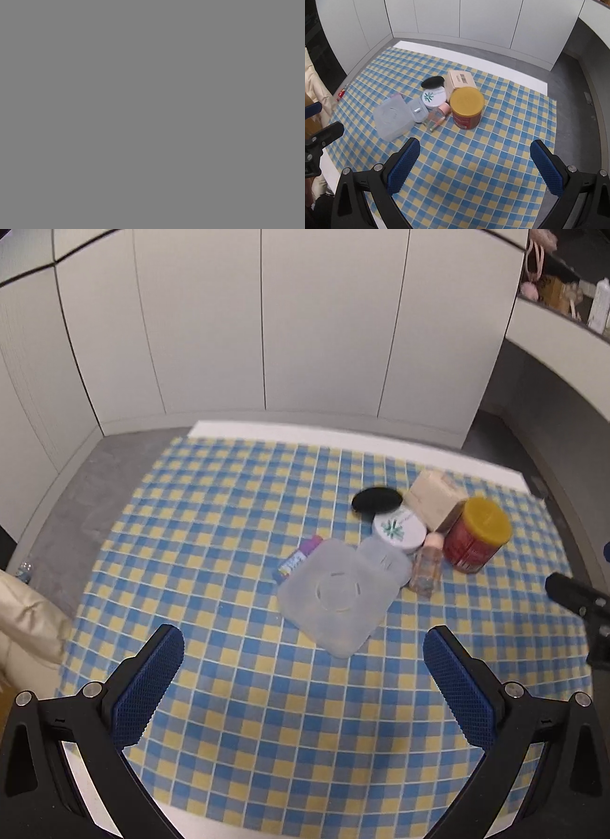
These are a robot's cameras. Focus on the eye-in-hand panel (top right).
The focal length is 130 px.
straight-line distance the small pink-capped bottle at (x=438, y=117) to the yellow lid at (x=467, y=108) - 0.074 m
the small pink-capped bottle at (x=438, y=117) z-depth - 0.248 m
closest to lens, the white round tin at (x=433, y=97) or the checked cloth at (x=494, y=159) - The checked cloth
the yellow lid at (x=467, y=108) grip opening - 0.056 m
